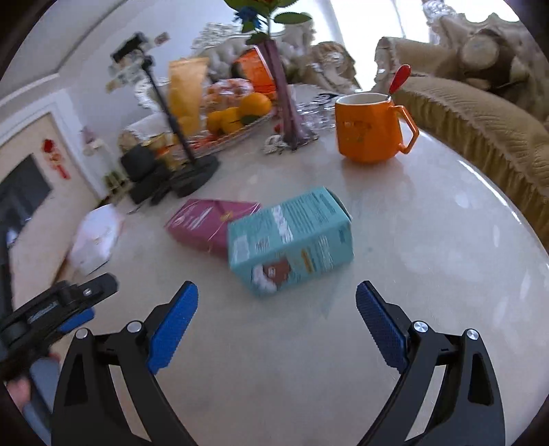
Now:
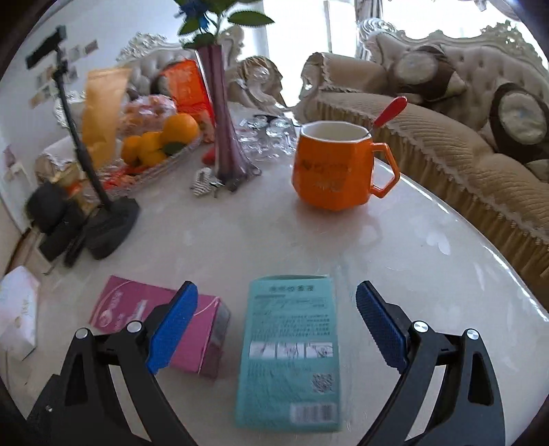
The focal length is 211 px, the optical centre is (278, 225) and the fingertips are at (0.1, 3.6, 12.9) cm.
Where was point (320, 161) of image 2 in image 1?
[350, 121]
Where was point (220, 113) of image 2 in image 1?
[281, 91]
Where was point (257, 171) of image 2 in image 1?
[315, 136]
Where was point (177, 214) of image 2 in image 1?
[249, 166]
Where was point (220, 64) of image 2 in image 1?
[275, 54]
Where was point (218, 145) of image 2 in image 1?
[282, 116]
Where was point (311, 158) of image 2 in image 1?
[343, 120]
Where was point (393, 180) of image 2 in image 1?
[413, 138]
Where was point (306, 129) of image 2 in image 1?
[343, 98]
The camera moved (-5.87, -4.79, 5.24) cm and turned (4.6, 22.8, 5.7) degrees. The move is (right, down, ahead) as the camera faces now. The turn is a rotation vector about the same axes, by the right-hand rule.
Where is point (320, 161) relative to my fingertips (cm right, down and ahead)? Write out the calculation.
In image 1: (350, 121)
Lens distortion: too large to triangulate
Estimated depth ≈ 18.6 cm
Right of the camera ≈ 3.9 cm
Down from the camera ≈ -5.9 cm
From the fingertips = (right, down, depth) − fingertips = (3.9, -5.9, 18.6) − (0.1, 3.6, 12.9) = (3.8, -9.5, 5.7) cm
Between the fingers? no
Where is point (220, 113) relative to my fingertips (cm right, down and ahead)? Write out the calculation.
In image 1: (281, 91)
Lens distortion: too large to triangulate
Estimated depth ≈ 23.9 cm
Right of the camera ≈ -7.5 cm
Down from the camera ≈ -14.6 cm
From the fingertips = (right, down, depth) − fingertips = (-7.5, -14.6, 23.9) − (0.1, 3.6, 12.9) = (-7.6, -18.2, 11.0) cm
Between the fingers? no
